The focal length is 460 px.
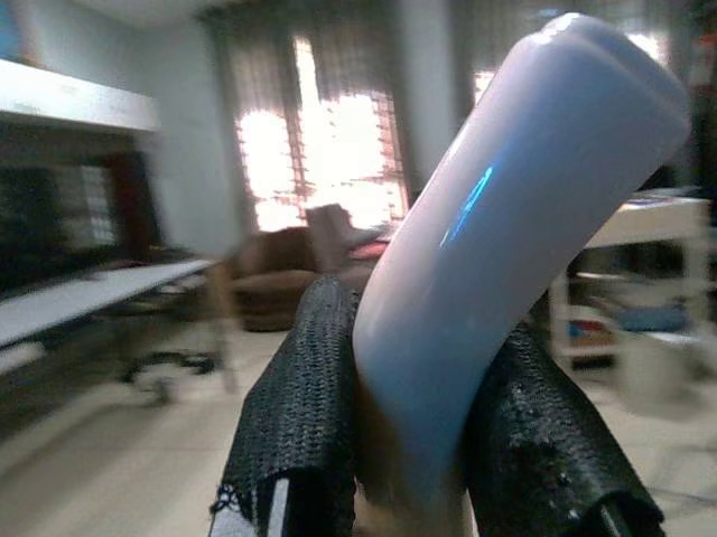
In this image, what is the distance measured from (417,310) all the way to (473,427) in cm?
2.0

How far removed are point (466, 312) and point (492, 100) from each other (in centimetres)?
3.3

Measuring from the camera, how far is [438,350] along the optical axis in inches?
2.54

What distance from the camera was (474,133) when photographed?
0.071 meters

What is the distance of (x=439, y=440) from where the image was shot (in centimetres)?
6.8

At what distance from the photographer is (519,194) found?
64mm

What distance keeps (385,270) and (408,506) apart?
0.128 feet

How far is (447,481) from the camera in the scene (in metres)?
0.072

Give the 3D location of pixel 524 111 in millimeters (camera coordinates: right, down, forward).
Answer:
(24, -22, 66)

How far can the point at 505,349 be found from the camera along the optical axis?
0.069m

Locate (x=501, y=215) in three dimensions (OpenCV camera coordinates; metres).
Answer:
(0.020, -0.007, 0.065)

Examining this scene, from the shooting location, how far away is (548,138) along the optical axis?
64 millimetres

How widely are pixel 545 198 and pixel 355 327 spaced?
37 mm

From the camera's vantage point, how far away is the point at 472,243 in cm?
6.5

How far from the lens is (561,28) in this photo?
6.7 cm

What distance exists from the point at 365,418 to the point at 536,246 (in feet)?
0.121

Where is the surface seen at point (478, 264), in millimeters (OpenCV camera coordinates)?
(17, 0, 64)
